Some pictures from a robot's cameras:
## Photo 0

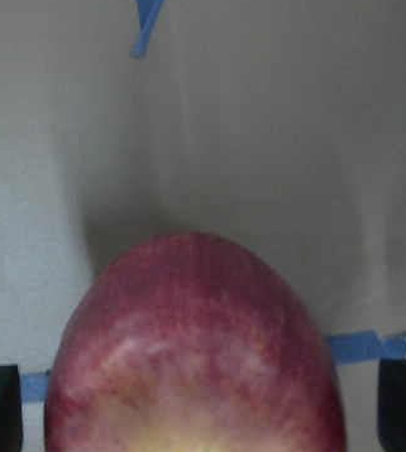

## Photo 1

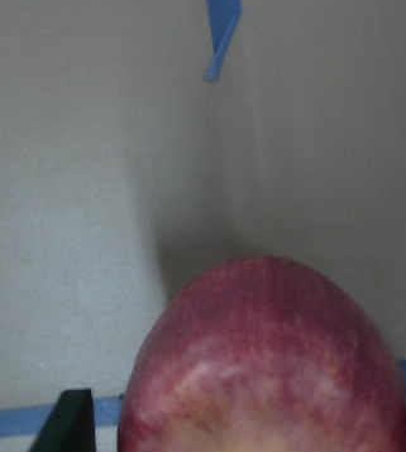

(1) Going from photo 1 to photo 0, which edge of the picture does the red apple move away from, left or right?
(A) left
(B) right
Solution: B
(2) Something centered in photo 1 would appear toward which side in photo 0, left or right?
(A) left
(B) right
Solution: A
